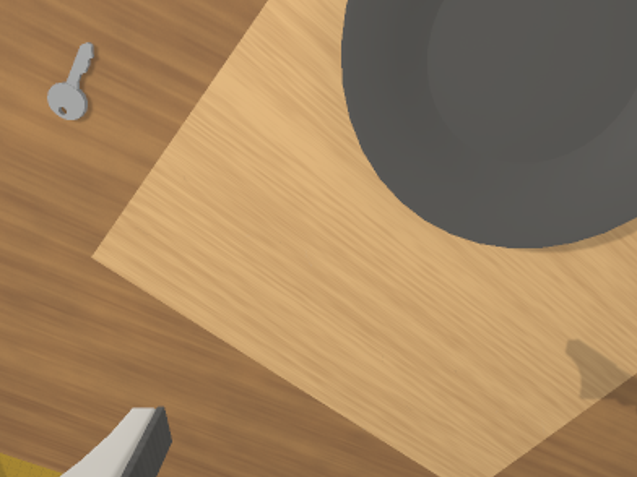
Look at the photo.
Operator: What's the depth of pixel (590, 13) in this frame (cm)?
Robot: approximately 21.7 cm
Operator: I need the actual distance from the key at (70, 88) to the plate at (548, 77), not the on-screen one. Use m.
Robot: approximately 0.235 m
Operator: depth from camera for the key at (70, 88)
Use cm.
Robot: approximately 26.3 cm
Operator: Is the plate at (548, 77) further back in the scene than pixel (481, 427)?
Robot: no
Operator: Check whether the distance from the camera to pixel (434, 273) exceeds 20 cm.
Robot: yes
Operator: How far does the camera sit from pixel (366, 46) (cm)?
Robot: approximately 22.1 cm
